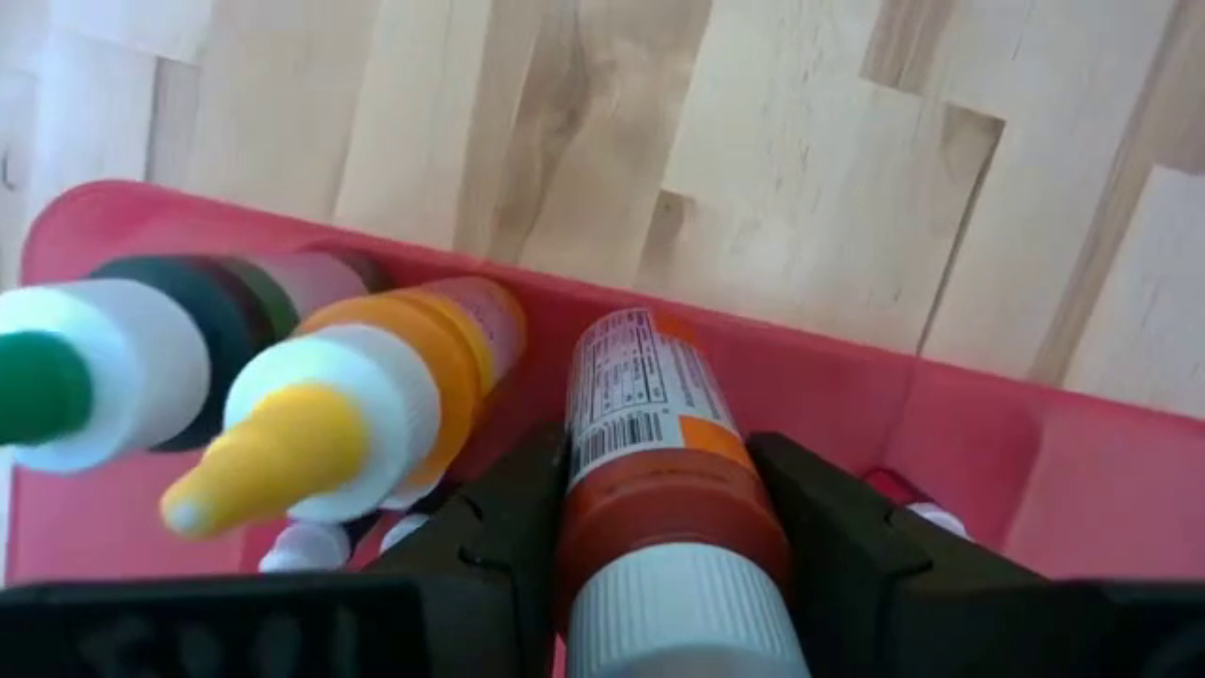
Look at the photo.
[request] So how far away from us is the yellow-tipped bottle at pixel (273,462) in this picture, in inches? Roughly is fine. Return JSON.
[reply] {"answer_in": 3}
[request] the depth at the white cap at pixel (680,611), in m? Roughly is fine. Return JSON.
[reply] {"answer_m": 0.06}
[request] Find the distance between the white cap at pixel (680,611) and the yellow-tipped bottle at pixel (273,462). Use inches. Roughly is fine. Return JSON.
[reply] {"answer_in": 2}
